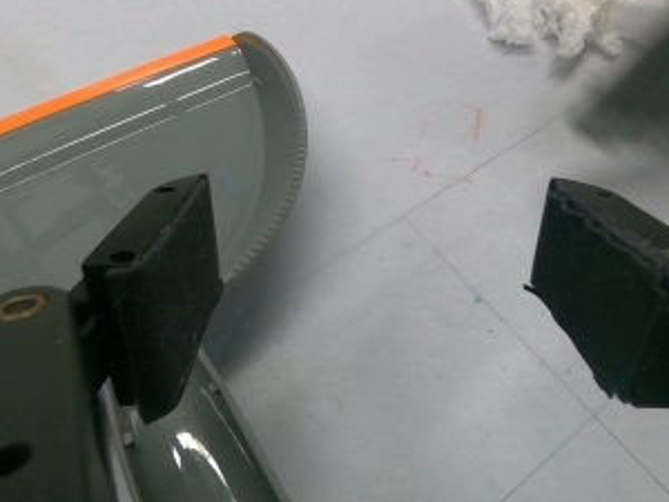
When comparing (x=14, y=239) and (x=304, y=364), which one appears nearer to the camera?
(x=304, y=364)

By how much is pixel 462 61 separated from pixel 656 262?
181 mm

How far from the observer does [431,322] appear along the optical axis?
0.164 m

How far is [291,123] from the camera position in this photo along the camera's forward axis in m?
0.183

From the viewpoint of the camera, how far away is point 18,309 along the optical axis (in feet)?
0.251

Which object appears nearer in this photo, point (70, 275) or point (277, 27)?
point (70, 275)

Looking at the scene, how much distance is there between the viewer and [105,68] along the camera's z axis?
0.768 feet

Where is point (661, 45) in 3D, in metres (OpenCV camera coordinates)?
(0.160, -0.100, 0.231)

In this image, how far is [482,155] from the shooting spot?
20.1 cm

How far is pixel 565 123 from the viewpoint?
0.207 m

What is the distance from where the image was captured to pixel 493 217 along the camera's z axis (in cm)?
18.5

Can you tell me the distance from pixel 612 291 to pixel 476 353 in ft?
0.257

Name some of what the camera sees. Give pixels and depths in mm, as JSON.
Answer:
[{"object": "fluff", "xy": [545, 14], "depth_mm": 246}, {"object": "dustpan", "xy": [43, 188], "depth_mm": 197}]

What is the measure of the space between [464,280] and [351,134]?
0.266 ft

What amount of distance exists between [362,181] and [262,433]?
10.2 cm

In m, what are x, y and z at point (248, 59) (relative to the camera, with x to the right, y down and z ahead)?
(-0.039, -0.088, 0.224)

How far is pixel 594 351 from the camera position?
91 millimetres

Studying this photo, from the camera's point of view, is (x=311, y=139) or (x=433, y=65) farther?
(x=433, y=65)
